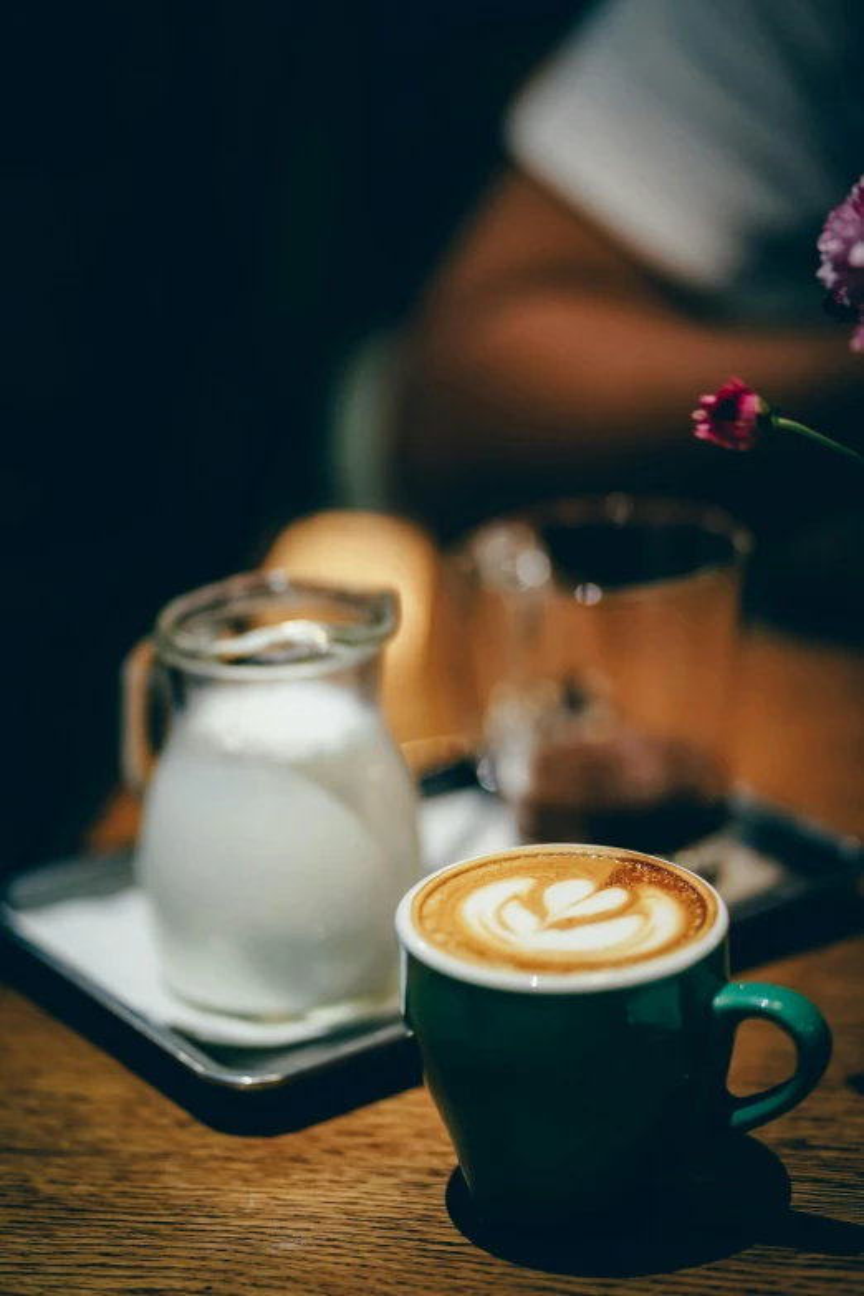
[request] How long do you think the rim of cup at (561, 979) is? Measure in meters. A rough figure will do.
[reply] 0.08 metres
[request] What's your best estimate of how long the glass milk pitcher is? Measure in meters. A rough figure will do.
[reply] 0.13 metres
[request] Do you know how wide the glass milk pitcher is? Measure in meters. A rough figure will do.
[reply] 0.08 metres
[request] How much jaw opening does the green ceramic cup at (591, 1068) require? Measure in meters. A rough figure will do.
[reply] 0.10 metres
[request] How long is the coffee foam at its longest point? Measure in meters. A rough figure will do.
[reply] 0.08 metres
